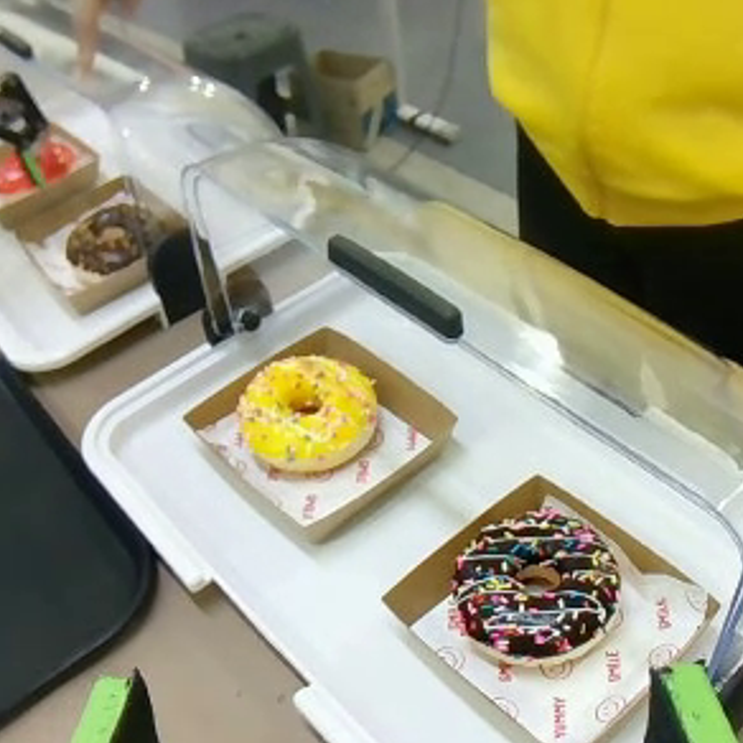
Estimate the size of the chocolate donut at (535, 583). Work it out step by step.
Real size ~ 9.1 cm
Edge pixels: (454, 585), (619, 585)
Size in pixels = 619 - 454 = 165 px
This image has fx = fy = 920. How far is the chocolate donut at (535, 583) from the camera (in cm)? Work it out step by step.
Distance from the camera = focal length * real size / size in pixels = 920 * 9.1 / 165 = 50.7 cm
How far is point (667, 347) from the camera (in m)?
0.42
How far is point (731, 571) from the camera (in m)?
0.53
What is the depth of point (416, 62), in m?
3.01
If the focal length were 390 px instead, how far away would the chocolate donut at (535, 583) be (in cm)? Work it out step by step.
Distance from the camera = focal length * real size / size in pixels = 390 * 9.1 / 165 = 21.5 cm
